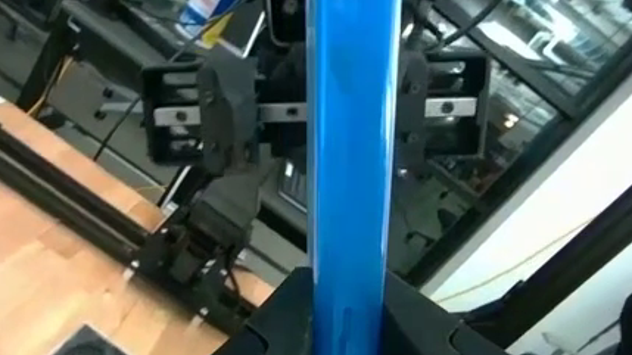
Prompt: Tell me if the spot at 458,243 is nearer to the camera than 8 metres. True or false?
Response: True

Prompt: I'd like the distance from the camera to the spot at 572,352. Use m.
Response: 3.27

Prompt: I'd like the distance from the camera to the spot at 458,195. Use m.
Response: 3.70

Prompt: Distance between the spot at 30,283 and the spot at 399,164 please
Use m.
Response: 0.44

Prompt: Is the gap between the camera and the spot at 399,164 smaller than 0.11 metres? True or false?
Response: False

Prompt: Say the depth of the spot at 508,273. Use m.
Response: 3.33

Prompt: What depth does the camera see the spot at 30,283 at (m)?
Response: 0.48

